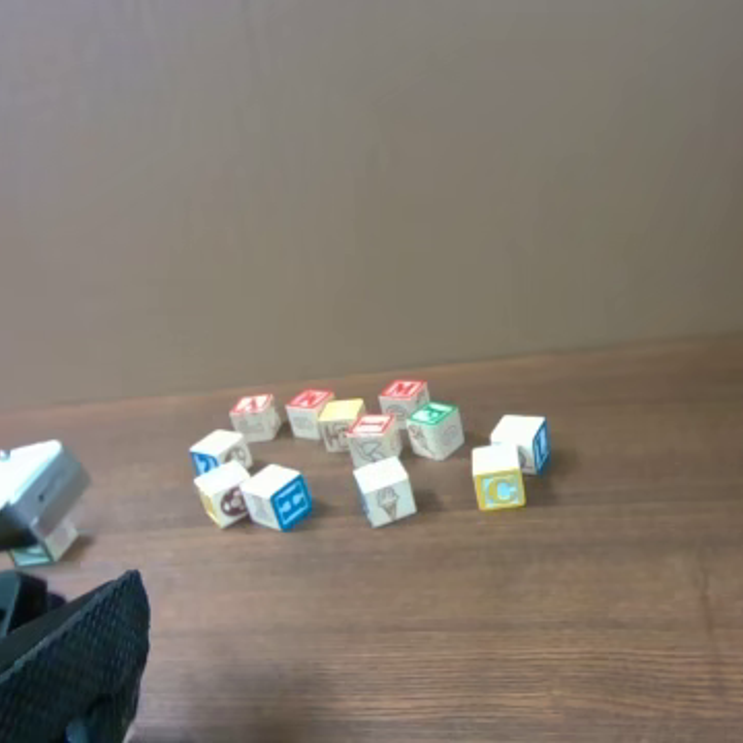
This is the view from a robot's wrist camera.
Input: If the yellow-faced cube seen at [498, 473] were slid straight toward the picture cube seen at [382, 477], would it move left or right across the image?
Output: left
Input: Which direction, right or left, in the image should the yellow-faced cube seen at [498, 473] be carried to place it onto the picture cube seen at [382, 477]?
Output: left
